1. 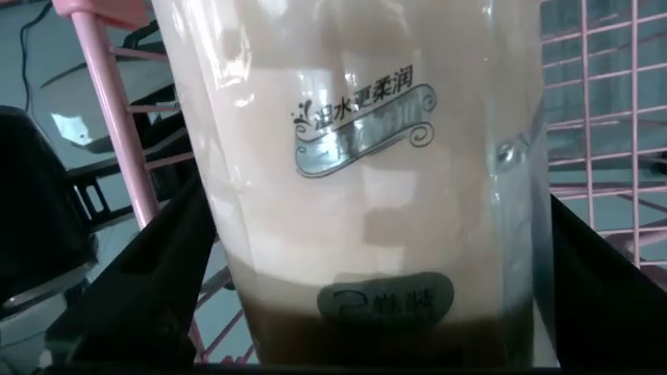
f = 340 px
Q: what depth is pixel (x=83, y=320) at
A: roughly 6.3 cm
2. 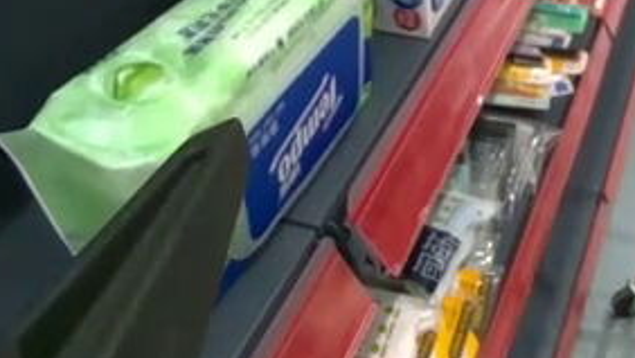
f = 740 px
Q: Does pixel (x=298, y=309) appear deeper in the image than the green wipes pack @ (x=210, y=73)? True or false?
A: true
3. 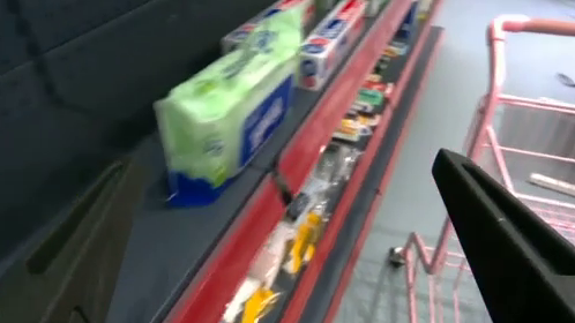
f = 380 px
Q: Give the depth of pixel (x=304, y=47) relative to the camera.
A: roughly 45.9 cm
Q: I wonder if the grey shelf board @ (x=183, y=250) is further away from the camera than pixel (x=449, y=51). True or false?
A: false
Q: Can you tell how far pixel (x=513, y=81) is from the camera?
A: roughly 220.2 cm
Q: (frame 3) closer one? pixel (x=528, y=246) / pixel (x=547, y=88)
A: pixel (x=528, y=246)
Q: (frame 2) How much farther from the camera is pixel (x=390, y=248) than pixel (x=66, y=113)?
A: roughly 10.3 cm
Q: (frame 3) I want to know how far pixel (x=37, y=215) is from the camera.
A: roughly 32.8 cm
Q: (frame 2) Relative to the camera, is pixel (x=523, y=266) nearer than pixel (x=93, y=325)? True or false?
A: false
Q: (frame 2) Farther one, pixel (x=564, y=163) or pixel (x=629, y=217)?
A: pixel (x=629, y=217)
